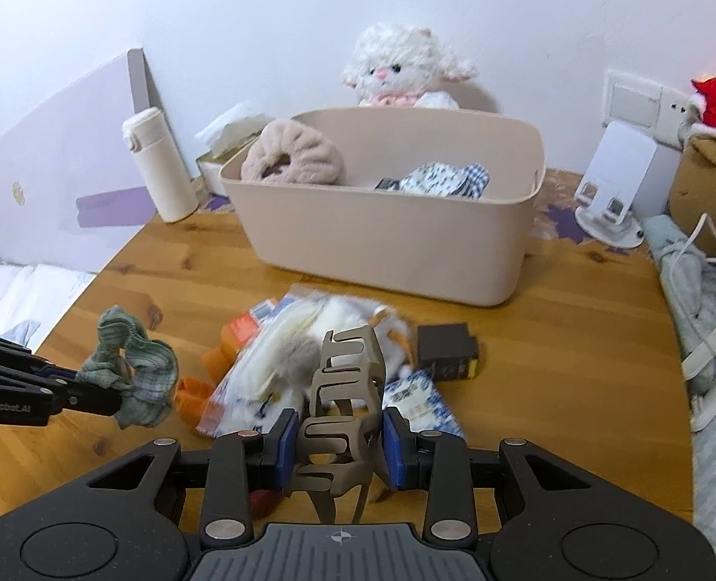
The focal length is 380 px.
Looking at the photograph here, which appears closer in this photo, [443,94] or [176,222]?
[443,94]

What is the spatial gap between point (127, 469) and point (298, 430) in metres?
0.06

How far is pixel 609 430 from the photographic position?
221mm

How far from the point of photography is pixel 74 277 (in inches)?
35.39

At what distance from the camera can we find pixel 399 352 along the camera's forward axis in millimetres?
268

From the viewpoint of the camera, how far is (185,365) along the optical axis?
0.32m

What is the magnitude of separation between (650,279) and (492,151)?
22.1 centimetres

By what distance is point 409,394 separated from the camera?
24.7cm

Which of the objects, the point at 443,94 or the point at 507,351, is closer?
the point at 507,351

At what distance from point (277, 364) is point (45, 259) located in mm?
1246

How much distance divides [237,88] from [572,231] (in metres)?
0.54

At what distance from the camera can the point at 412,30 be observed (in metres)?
0.36

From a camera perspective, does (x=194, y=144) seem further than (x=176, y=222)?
Yes

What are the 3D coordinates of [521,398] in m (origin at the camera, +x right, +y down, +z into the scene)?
(0.120, 0.076, 0.252)

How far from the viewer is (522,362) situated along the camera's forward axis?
27.4 cm

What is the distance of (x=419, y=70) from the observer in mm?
384

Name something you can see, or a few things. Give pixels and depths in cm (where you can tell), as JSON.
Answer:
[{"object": "bin", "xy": [395, 237], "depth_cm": 28.7}, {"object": "pink fluffy band", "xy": [292, 155]}, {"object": "stand", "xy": [615, 186], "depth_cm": 33.2}, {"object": "blue-patterned cloth", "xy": [446, 178], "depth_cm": 33.2}, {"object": "dark box", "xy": [448, 352], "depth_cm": 25.7}]

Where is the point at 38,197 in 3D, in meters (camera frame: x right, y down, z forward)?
(-0.903, -0.295, 0.783)
